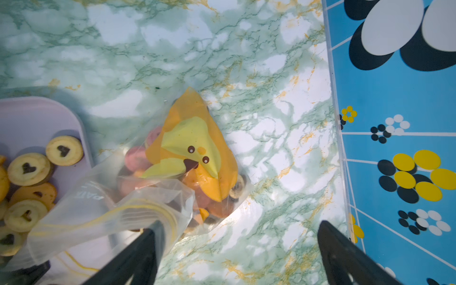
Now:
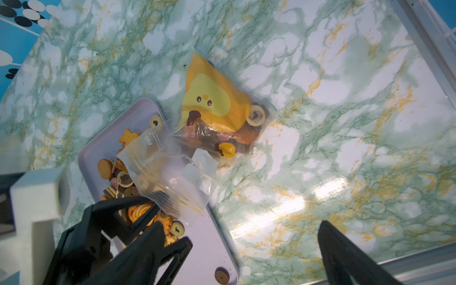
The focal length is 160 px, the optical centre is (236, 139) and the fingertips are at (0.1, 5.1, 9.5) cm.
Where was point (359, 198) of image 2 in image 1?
[289, 271]
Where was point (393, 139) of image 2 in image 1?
[317, 226]
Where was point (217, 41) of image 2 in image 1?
[213, 87]
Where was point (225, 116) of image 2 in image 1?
[218, 180]
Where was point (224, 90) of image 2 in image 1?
[217, 148]
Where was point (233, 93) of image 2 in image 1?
[226, 156]
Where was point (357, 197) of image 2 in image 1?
[288, 269]
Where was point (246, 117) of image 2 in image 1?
[230, 187]
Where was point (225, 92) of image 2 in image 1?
[218, 152]
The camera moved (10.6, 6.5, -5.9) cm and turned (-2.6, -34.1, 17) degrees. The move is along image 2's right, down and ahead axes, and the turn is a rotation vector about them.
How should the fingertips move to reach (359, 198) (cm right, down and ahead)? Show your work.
Same point in image 1: (289, 271)
Lens distortion: small
Without the rotation = (289, 271) rotated by (2.6, 34.1, -17) degrees = (511, 290)
Shift in x = 511 - 359 = 152 px
Pixels from centre = 511 - 236 = 275 px
Depth = (focal length · move right - pixels from centre · move ahead) / shift = (160 · 10.6 - 275 · (-5.9)) / 152 = (1696 - (-1622.5)) / 152 = 3318.5 / 152 = 21.8 cm
Right of the camera ≈ 16.9 cm
Down from the camera ≈ 7.5 cm
From the fingertips = (right, down, depth) - fingertips = (16.9, 7.5, 21.8) - (0.1, 5.1, 9.5) = (16.8, 2.4, 12.3) cm
Between the fingers? no
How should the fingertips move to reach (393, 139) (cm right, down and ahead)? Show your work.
Same point in image 1: (317, 226)
Lens distortion: small
Without the rotation = (317, 226) rotated by (2.6, 34.1, -17) degrees = (573, 219)
Shift in x = 573 - 393 = 180 px
Pixels from centre = 573 - 236 = 337 px
Depth = (focal length · move right - pixels from centre · move ahead) / shift = (160 · 10.6 - 337 · (-5.9)) / 180 = (1696 - (-1988.3)) / 180 = 3684.3 / 180 = 20.5 cm
Right of the camera ≈ 20.3 cm
Down from the camera ≈ 0.0 cm
From the fingertips = (right, down, depth) - fingertips = (20.3, 0.0, 20.5) - (0.1, 5.1, 9.5) = (20.2, -5.1, 11.0) cm
Between the fingers? no
